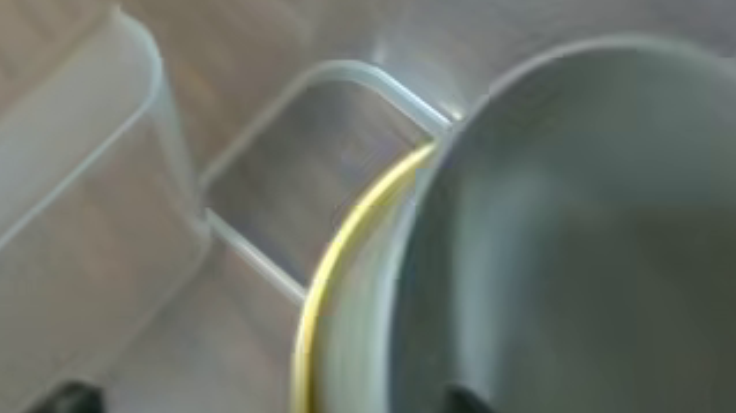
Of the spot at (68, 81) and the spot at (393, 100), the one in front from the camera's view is the spot at (68, 81).
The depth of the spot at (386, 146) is 22.1 cm.
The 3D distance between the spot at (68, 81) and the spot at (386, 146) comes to 12.5 cm.
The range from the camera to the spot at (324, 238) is 20.8 cm.
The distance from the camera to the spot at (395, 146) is 22.1 cm.
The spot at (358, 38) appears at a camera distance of 21.5 cm.
